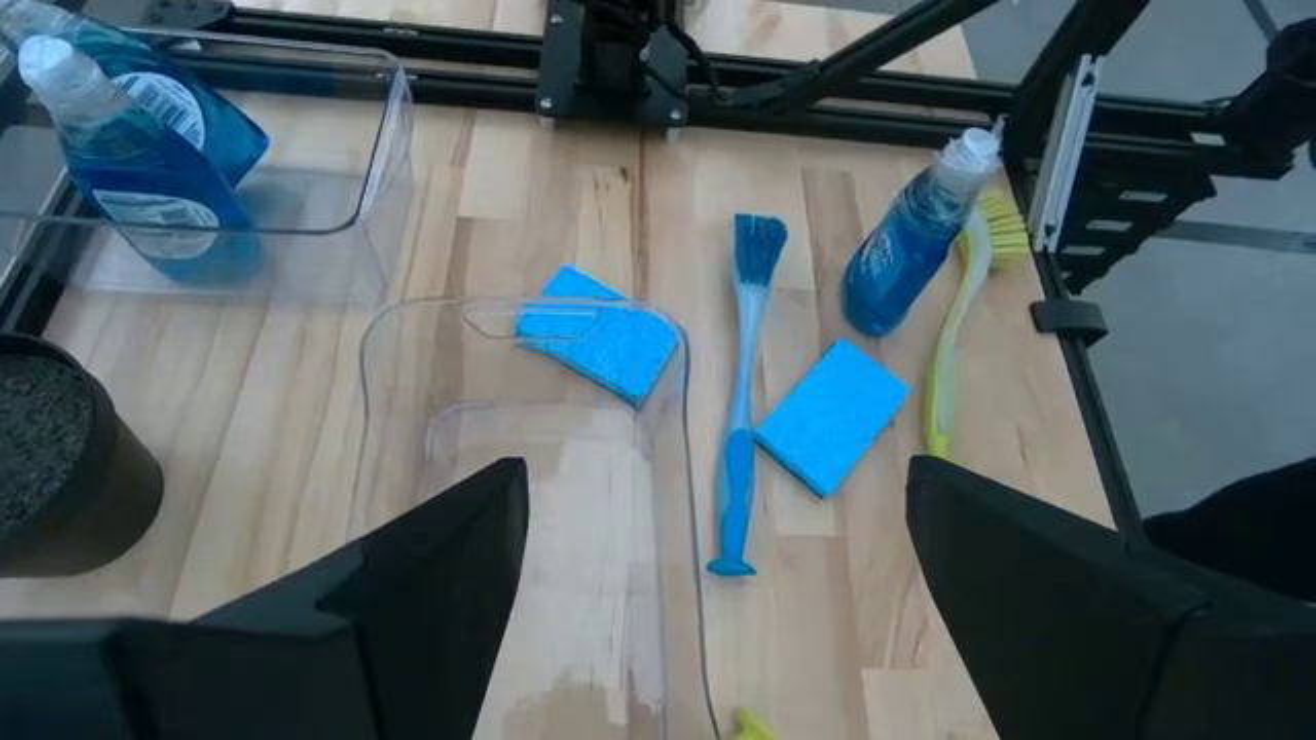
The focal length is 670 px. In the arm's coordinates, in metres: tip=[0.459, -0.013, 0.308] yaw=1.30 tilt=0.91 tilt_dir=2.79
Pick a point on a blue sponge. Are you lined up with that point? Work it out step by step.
Blue sponge: at (837, 408)
Spot straight below the gripper: (627, 700)
Gap right in the image ≈ 0.138 m
Gap up in the image ≈ 0.180 m
Image right, in the arm's axes = (cos(yaw), sin(yaw)) = (cos(1.30), sin(1.30)) = (0.267, 0.964)
Image up, in the arm's axes = (-sin(yaw), cos(yaw)) = (-0.964, 0.267)
Move = gap right × image right + gap up × image up = 0.138 × (0.267, 0.964) + 0.180 × (-0.964, 0.267) = (-0.137, 0.181) m
New position = tip + move = (0.459, -0.013) + (-0.137, 0.181) = (0.322, 0.168) m
Length of the move = √((-0.137)² + 0.181²) = 0.227 m
Lined up (within 0.02 m)? 0.227 ≥ 0.02, so no
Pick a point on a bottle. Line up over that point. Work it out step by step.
Bottle: at (897, 260)
Spot straight below the gripper: (627, 700)
Gap right in the image ≈ 0.166 m
Gap up in the image ≈ 0.256 m
Image right, in the arm's axes = (cos(yaw), sin(yaw)) = (cos(1.30), sin(1.30)) = (0.267, 0.964)
Image up, in the arm's axes = (-sin(yaw), cos(yaw)) = (-0.964, 0.267)
Move = gap right × image right + gap up × image up = 0.166 × (0.267, 0.964) + 0.256 × (-0.964, 0.267) = (-0.202, 0.228) m
New position = tip + move = (0.459, -0.013) + (-0.202, 0.228) = (0.257, 0.215) m
Length of the move = √((-0.202)² + 0.228²) = 0.305 m
Lined up already (within 0.02 m)? 0.305 ≥ 0.02, so no
